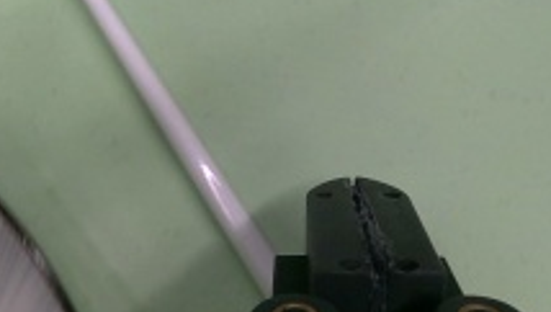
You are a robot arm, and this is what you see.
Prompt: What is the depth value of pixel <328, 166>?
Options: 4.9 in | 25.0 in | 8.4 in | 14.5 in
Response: 4.9 in

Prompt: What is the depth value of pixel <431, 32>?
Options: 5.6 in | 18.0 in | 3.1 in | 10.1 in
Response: 5.6 in

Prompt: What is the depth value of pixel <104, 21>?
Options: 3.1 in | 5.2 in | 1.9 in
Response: 5.2 in

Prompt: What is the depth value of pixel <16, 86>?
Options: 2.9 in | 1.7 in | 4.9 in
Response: 4.9 in

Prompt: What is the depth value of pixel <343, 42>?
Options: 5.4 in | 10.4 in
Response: 5.4 in

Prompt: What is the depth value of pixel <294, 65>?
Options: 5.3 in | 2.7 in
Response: 5.3 in

